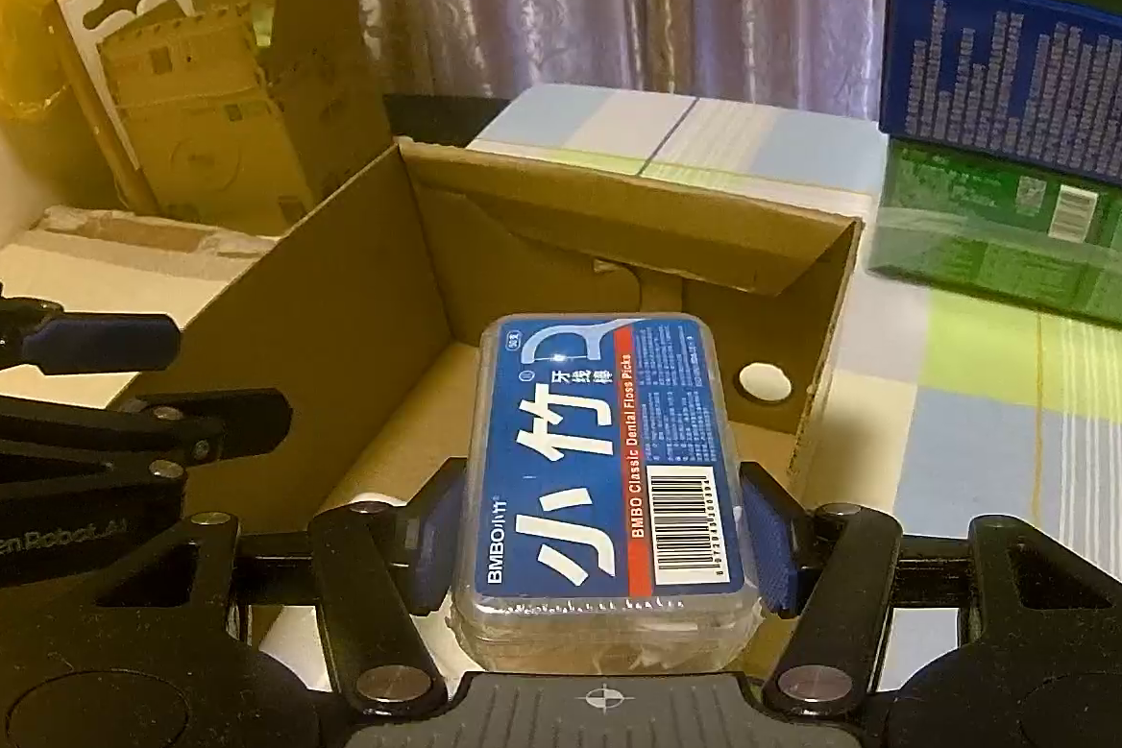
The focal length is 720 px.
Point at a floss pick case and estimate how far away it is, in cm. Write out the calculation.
Position in the image: (606, 476)
Opposite edges: (466, 495), (743, 493)
Size in the image = √((743 - 466)² + (495 - 493)²) = 277 px
Physical size ≈ 4.8 cm
Distance = focal length · physical size / size in the image = 720 · 4.8 / 277 = 12.5 cm
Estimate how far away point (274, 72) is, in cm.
90.9
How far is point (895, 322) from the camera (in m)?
0.39
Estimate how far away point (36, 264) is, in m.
1.07
